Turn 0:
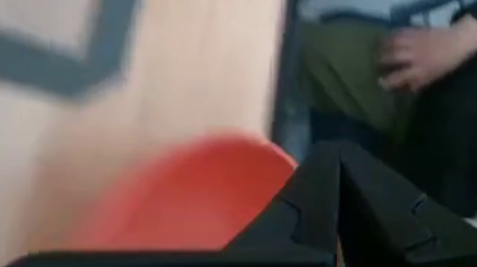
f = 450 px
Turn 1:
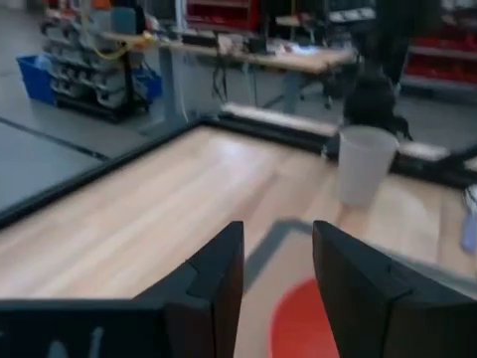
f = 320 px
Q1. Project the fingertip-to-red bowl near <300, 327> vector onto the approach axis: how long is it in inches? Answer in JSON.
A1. {"answer_in": 5.2}

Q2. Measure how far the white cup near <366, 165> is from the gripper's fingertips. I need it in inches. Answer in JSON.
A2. {"answer_in": 15.4}

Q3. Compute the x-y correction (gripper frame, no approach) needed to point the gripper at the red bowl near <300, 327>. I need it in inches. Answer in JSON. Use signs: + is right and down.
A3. {"right_in": 1.3, "down_in": 6.5}

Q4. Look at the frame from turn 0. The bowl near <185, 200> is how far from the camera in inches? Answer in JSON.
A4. {"answer_in": 10.9}

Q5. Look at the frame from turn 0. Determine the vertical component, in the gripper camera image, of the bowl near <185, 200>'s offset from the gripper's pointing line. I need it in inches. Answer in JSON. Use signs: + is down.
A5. {"down_in": 4.1}

